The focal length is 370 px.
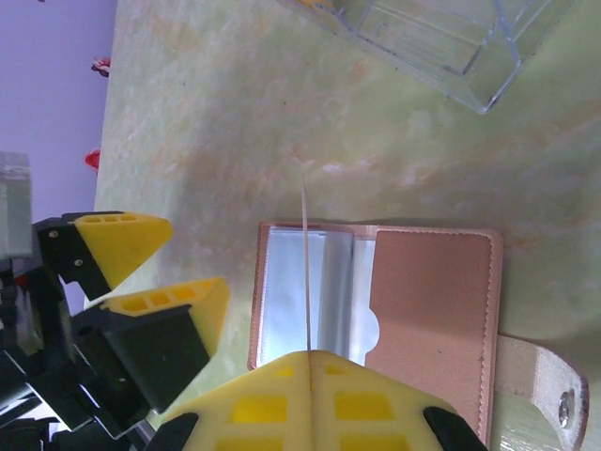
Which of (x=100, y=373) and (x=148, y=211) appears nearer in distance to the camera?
(x=100, y=373)

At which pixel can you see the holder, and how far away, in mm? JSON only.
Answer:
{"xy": [432, 301], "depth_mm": 166}

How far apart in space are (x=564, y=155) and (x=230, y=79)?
0.864ft

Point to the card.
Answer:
(305, 272)

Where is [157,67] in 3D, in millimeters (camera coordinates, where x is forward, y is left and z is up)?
(450, 181, 197)

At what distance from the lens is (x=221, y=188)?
0.312m

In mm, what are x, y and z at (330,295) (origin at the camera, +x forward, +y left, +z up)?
(199, -15, -38)

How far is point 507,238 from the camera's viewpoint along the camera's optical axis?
147 millimetres

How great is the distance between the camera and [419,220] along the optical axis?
0.176 meters

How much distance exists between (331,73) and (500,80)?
0.341 feet

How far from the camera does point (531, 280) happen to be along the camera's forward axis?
5.47 inches

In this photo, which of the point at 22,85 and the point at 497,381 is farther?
the point at 22,85

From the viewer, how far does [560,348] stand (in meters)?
0.131

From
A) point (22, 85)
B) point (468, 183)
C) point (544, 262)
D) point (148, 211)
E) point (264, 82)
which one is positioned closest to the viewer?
point (544, 262)

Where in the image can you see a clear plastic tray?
[441,38]

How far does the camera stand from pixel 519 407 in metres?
0.138

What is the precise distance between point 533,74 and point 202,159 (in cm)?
27.2

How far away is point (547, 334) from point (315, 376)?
105mm

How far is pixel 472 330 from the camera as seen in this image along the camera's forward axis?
15.3 cm

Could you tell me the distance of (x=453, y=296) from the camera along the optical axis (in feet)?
0.525
